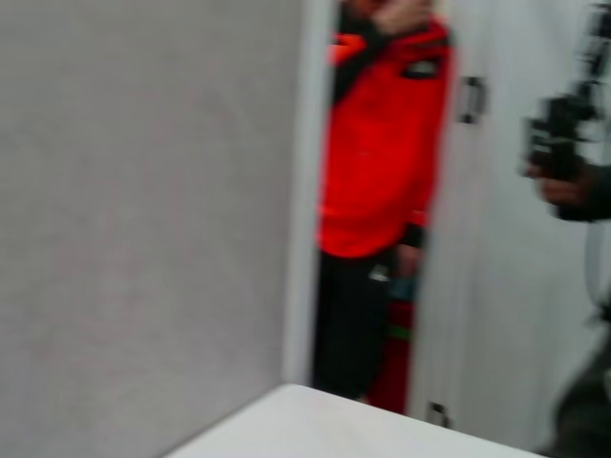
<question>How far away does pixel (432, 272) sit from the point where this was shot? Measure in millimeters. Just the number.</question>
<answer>1512</answer>
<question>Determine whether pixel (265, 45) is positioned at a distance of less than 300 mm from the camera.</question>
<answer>No</answer>
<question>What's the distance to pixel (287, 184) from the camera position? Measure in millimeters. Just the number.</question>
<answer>841</answer>
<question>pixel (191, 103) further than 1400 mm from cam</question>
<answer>No</answer>
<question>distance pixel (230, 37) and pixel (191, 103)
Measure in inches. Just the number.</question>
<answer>4.1</answer>
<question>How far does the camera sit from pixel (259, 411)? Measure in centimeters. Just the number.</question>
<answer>82.5</answer>
